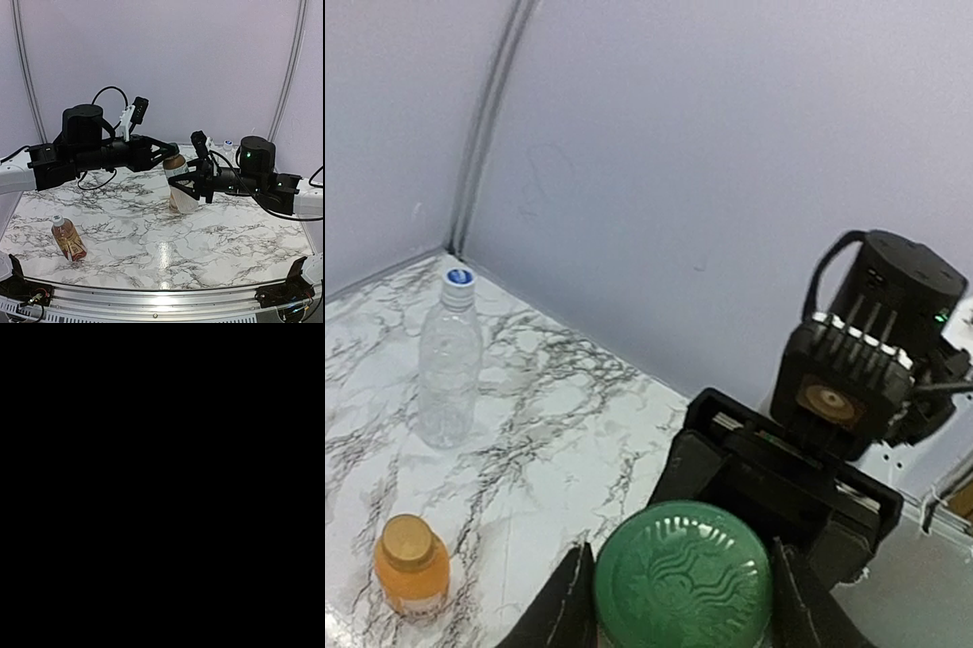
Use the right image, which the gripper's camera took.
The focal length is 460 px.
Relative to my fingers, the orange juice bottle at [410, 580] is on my left.
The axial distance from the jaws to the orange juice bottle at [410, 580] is 97 millimetres.
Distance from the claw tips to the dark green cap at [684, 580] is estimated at 12 millimetres.
